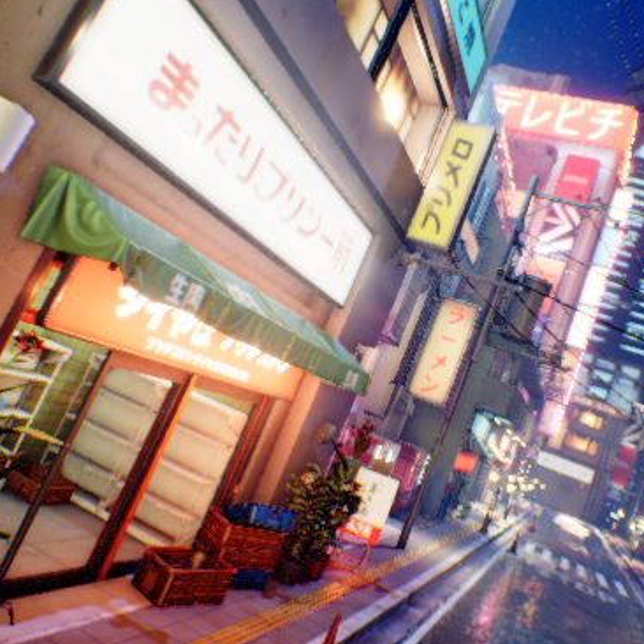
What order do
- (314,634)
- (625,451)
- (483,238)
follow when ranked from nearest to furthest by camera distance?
(314,634) → (483,238) → (625,451)

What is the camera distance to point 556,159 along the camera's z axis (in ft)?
137

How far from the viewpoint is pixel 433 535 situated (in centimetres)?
1628

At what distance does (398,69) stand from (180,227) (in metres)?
5.37

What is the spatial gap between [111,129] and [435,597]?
10171 mm

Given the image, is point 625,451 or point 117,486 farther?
point 625,451

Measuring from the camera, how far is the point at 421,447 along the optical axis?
1990 centimetres

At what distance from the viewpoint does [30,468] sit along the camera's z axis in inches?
361

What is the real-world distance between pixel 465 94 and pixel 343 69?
4.43m

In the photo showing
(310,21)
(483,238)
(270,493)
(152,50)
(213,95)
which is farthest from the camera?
(483,238)

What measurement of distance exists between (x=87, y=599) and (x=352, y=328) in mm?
4928

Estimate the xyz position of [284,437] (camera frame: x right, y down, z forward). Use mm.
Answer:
(-496, 1740, 8850)

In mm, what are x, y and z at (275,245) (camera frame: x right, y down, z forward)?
(-506, -934, 6970)

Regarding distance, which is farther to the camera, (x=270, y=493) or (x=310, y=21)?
(x=270, y=493)

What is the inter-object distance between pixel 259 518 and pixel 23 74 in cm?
543

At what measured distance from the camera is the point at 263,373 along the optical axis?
7.86 meters

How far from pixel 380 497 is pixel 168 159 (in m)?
7.53

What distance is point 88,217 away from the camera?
4278mm

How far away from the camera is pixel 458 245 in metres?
17.4

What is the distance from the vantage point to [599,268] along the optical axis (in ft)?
136

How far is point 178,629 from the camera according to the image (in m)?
6.18

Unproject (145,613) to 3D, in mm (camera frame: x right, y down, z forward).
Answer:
(-1735, 2976, 6286)

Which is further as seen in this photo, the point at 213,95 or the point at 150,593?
the point at 150,593
